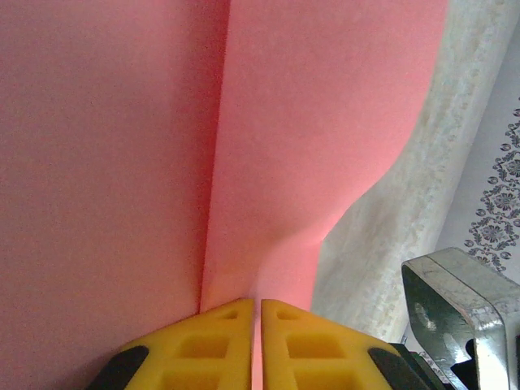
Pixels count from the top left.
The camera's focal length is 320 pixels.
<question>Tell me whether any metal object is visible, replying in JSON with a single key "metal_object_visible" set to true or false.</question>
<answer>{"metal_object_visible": true}</answer>
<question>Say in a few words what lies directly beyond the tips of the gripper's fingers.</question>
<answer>A smooth pink surface.</answer>
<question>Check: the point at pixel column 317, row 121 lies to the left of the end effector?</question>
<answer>No</answer>
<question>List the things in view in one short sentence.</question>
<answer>A large smooth pink surface, yellow gripper fingers, a silvery metal object, a pale mottled surface and a dark floral pattern on a light background are in view.</answer>
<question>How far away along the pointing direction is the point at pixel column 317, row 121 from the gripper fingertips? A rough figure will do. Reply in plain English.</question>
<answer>The point at pixel column 317, row 121 is 0.03 meters ahead.</answer>
